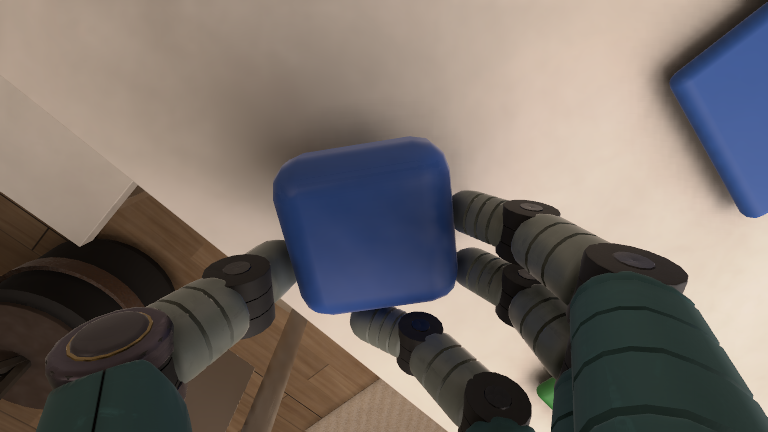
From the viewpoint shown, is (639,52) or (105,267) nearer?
(639,52)

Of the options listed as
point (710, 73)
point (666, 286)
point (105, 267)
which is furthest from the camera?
point (105, 267)

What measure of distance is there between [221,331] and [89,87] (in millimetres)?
203

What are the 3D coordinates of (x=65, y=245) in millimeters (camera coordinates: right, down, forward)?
(-1058, 98, 1069)

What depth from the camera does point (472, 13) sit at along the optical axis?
0.20 m

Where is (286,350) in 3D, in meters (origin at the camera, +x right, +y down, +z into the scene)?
(-0.237, 0.326, 0.781)

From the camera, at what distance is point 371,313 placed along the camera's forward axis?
195 millimetres

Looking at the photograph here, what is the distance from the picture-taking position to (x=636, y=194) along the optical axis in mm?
243

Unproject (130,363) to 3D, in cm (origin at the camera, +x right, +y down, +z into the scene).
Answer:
(-8.0, 4.6, 10.1)

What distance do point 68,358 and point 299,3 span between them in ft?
0.68

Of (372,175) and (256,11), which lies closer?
(372,175)

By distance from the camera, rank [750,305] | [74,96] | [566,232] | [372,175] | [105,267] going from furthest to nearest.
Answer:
[105,267] > [750,305] > [74,96] > [372,175] > [566,232]

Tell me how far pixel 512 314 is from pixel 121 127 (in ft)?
0.92

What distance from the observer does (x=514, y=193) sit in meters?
0.24

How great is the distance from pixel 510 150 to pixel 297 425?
1703 millimetres

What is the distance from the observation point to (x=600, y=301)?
90 mm

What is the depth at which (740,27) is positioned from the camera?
0.619ft

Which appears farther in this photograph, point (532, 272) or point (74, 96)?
point (74, 96)

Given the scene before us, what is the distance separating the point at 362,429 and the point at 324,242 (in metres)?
1.65

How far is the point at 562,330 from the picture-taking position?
13.2 centimetres

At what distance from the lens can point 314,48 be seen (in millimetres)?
207

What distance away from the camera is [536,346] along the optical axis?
14.0 centimetres

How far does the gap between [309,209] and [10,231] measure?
5.286 ft
